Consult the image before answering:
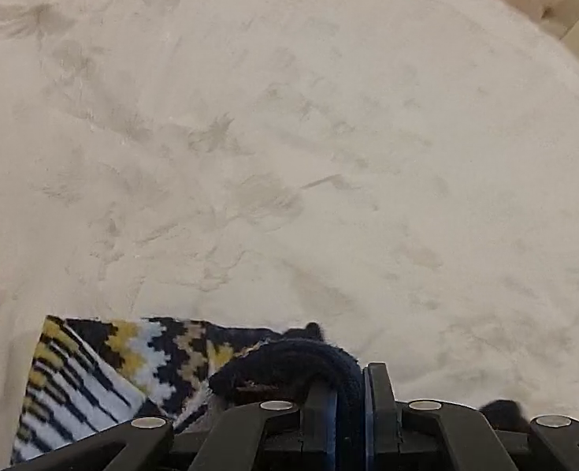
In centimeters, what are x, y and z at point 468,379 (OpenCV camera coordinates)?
(12.9, 10.6, 40.8)

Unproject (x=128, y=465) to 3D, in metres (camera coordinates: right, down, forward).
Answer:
(-0.025, 0.034, 0.081)

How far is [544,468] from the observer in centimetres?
8.0

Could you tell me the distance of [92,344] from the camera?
0.965 feet

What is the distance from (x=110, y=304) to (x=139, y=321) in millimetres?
19

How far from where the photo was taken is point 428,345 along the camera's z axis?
0.412 m

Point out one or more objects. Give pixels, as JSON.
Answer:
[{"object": "wide bed", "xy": [172, 49]}]

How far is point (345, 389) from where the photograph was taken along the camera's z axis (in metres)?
0.120

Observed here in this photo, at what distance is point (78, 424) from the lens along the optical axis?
26.0 cm

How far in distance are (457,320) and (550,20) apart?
4.529 feet

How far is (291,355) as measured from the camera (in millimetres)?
127

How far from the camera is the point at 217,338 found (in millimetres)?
340

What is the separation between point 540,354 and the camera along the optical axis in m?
0.463
